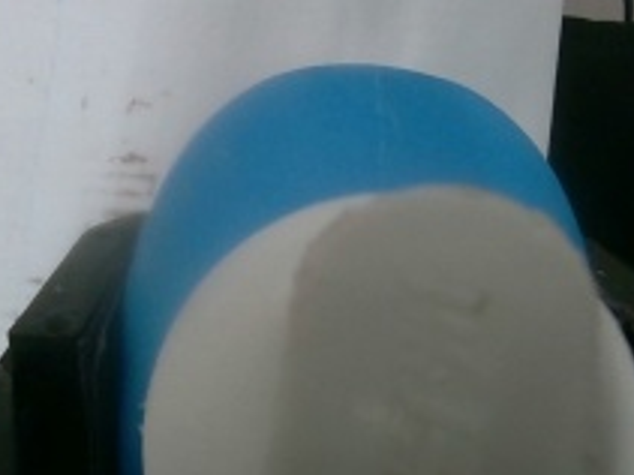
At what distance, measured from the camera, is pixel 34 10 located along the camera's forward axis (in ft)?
1.293

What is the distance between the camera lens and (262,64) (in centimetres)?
38.8

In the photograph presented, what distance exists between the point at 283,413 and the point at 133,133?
35.4cm

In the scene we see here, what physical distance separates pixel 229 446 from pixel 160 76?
360mm

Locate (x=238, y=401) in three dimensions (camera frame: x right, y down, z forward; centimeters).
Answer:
(-0.7, 1.5, 6.1)

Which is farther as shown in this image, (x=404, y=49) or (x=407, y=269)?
(x=404, y=49)

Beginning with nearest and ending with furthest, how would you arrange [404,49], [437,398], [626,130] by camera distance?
[437,398]
[404,49]
[626,130]

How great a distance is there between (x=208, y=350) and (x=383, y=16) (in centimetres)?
35.8

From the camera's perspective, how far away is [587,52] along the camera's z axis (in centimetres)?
52.9

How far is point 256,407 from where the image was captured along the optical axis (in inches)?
2.39

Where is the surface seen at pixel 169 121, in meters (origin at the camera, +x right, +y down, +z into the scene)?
(-0.090, -0.070, 0.388)

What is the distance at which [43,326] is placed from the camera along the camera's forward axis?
0.073 meters

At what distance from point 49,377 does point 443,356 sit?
0.143ft

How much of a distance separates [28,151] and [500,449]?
0.390 m

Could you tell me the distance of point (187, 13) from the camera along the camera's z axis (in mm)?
391

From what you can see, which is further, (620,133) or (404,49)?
(620,133)

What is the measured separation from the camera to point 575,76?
1.716 feet

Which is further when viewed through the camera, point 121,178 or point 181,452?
point 121,178

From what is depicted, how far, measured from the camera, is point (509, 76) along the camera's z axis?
0.383 m

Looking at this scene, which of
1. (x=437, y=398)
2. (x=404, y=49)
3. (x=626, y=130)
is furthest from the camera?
(x=626, y=130)

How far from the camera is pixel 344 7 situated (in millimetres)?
388

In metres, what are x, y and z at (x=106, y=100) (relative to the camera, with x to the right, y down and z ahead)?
(-0.130, -0.084, 0.390)
